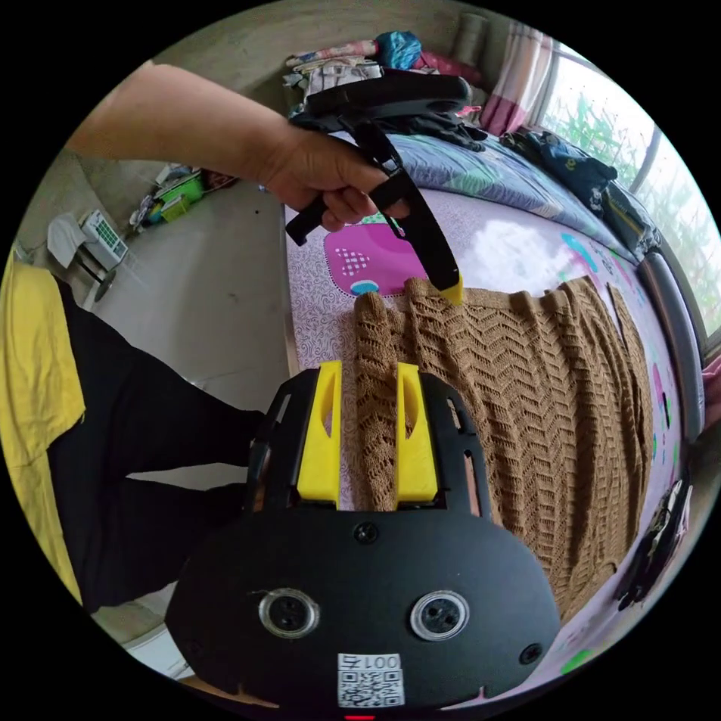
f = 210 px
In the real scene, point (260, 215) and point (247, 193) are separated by 556 mm, point to point.
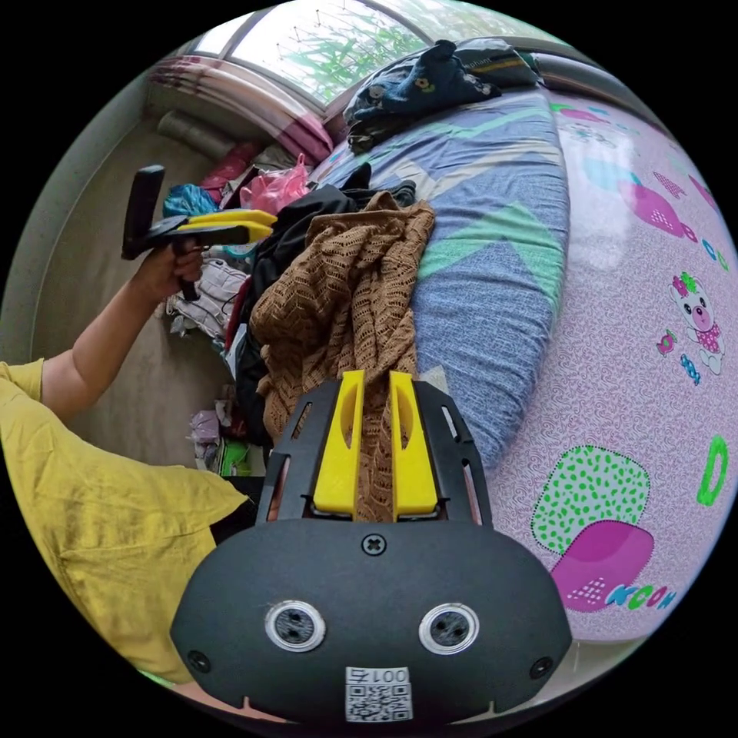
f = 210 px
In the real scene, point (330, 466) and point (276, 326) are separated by 263 mm, point to point.
